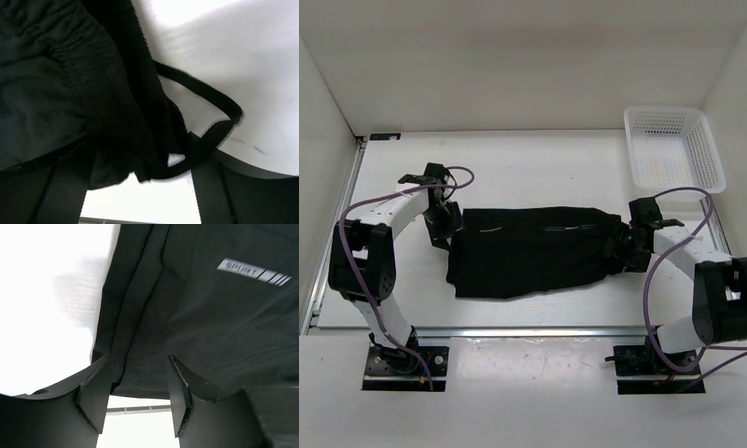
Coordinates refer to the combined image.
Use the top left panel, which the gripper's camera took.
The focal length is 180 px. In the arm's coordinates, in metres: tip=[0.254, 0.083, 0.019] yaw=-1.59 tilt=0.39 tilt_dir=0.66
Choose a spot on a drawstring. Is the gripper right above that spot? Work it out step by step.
Drawstring: at (205, 95)
Going straight down, the gripper lands at: (141, 135)
Gap right in the picture ≈ 0.044 m
Gap up in the picture ≈ 0.037 m
Picture right, in the arm's axes = (cos(yaw), sin(yaw)) = (cos(-1.59), sin(-1.59)) = (-0.019, -1.000)
Picture up, in the arm's axes = (-sin(yaw), cos(yaw)) = (1.000, -0.019)
Move = gap right × picture right + gap up × picture up = 0.044 × (-0.019, -1.000) + 0.037 × (1.000, -0.019) = (0.036, -0.045) m
New position = tip + move = (0.254, 0.083) + (0.036, -0.045) = (0.290, 0.038) m
Length of the move = √(0.036² + (-0.045)²) = 0.058 m
Lined up (within 0.02 m)? 0.058 ≥ 0.02, so no
